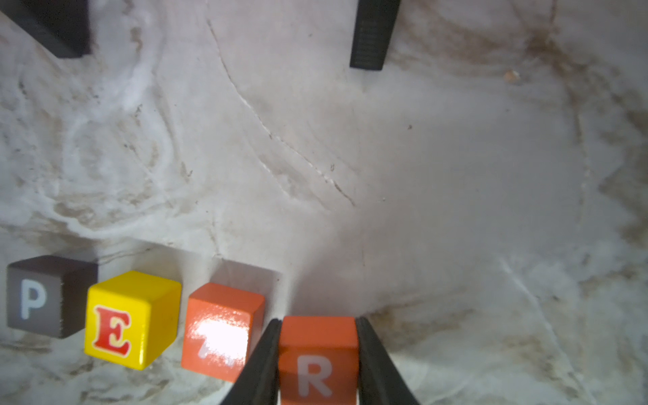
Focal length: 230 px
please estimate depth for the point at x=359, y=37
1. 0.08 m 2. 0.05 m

1.

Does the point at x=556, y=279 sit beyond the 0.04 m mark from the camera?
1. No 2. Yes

2.

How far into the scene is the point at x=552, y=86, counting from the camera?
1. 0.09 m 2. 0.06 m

1.

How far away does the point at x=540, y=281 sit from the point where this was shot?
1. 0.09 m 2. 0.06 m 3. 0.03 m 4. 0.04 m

1.

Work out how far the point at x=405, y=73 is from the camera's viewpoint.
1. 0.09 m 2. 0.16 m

1.

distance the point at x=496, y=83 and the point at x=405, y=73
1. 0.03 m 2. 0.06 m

1.

